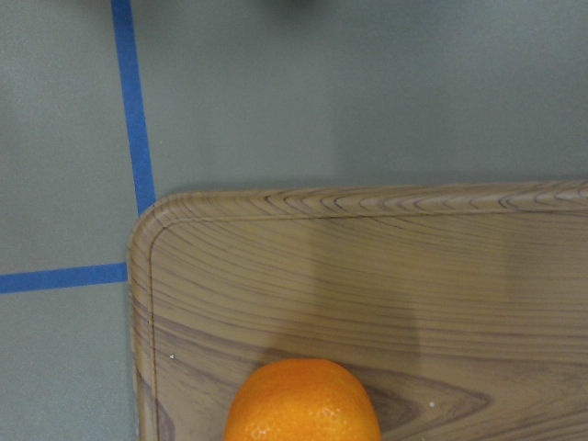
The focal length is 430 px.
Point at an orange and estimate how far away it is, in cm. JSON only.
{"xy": [295, 399], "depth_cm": 17.1}
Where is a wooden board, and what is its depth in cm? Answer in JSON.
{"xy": [446, 293], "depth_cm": 21.5}
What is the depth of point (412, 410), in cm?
21.8
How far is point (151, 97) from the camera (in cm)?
22.2
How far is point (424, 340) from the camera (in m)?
0.216
